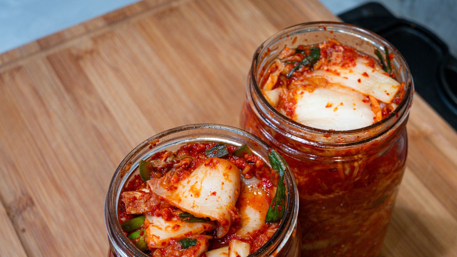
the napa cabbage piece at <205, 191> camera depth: 31.8 cm
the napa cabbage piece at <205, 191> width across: 3.6 cm
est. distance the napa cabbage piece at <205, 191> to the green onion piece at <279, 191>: 3.4 cm
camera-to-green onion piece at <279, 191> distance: 32.1 cm
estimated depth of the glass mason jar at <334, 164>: 35.4 cm
